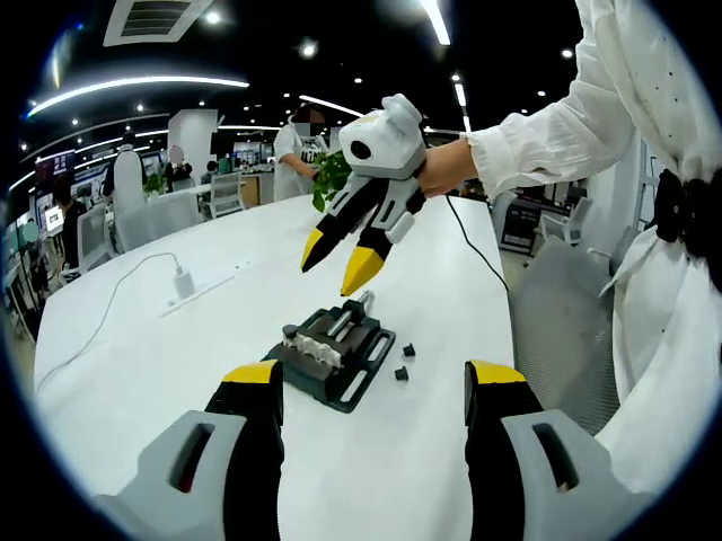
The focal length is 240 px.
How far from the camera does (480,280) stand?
53.3 cm

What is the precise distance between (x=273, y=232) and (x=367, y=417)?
0.723 meters

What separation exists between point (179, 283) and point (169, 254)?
341 millimetres

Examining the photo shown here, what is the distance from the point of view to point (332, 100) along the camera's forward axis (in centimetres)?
485.3

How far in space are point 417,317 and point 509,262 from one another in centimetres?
246.1

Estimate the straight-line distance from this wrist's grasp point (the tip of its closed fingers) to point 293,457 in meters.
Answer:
0.160

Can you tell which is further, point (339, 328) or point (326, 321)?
point (326, 321)

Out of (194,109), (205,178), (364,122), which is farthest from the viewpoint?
(194,109)

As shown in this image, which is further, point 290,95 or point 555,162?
point 290,95

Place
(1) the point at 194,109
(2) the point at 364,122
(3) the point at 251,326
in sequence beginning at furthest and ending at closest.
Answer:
(1) the point at 194,109 → (3) the point at 251,326 → (2) the point at 364,122

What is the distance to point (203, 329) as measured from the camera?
1.034 feet

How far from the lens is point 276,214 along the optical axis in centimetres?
104.6

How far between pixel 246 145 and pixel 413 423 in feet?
21.865

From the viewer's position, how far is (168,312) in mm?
332

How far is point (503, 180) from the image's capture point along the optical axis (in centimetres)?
24.3

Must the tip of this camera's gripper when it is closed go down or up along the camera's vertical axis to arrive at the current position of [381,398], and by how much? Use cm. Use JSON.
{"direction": "down", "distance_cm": 10.0}

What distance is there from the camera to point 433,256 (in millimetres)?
658

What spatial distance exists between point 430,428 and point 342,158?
2.693ft

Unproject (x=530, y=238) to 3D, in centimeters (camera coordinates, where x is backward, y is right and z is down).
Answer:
(-246.6, 197.8, -29.8)

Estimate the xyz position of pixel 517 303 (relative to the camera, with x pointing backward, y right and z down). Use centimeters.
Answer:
(-41.4, 29.7, 8.4)

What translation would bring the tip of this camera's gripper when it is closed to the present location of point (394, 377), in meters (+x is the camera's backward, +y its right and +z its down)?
(-0.161, 0.026, 0.086)

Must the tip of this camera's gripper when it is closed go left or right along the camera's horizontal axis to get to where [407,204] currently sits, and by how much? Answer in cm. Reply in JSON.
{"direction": "right", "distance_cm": 3.3}

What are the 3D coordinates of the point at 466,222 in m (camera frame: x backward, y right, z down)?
(-1.041, 0.446, -0.186)

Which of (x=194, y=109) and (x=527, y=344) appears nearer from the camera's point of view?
(x=527, y=344)

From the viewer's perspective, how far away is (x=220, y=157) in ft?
10.906

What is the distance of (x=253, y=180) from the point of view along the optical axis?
170.73 inches

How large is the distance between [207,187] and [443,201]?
3045mm
